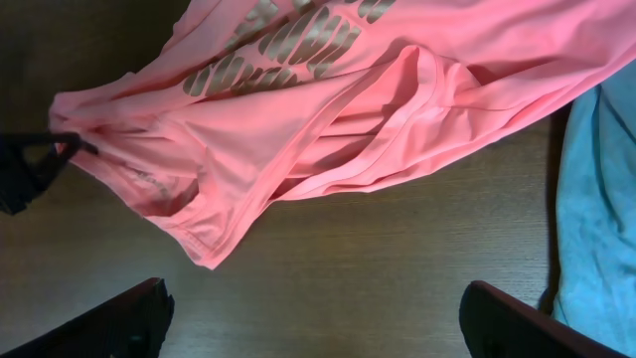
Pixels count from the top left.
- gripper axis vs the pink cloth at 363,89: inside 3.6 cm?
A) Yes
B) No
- B) No
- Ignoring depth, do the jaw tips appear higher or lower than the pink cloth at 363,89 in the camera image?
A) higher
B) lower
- B) lower
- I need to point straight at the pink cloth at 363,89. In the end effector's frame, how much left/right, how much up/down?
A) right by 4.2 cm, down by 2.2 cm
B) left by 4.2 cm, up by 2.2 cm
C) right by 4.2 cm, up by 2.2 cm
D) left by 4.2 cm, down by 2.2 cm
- C) right by 4.2 cm, up by 2.2 cm
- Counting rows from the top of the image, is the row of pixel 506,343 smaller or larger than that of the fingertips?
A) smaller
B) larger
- B) larger
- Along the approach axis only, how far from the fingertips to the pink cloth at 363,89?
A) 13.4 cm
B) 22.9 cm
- B) 22.9 cm
